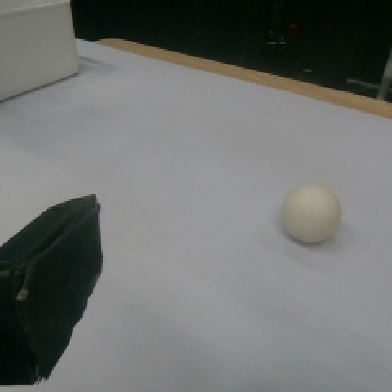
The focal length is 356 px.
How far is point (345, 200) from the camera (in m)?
0.287
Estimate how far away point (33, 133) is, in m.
0.367
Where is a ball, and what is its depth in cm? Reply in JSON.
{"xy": [311, 213], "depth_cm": 22.7}
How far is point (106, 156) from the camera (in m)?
0.334
